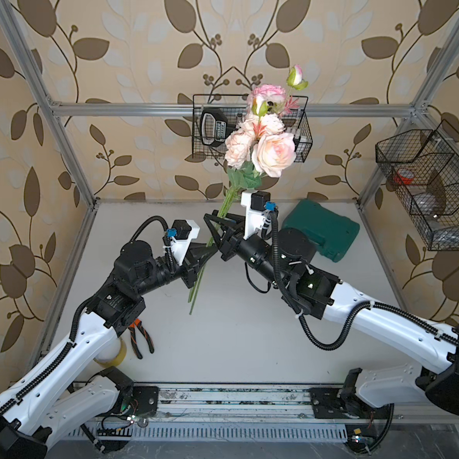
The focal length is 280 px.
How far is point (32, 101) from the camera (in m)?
0.901
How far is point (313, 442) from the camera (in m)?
0.699
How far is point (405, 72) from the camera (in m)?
0.854
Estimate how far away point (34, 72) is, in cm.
84.6
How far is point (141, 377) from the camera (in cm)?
83.2
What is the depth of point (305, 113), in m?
0.907
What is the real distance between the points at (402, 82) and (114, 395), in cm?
119.0
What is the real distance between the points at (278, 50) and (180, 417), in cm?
102.8
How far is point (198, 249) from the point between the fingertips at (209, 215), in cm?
7.8
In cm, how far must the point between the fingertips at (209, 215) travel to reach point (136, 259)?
19.3
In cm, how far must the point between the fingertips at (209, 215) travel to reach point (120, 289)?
23.7
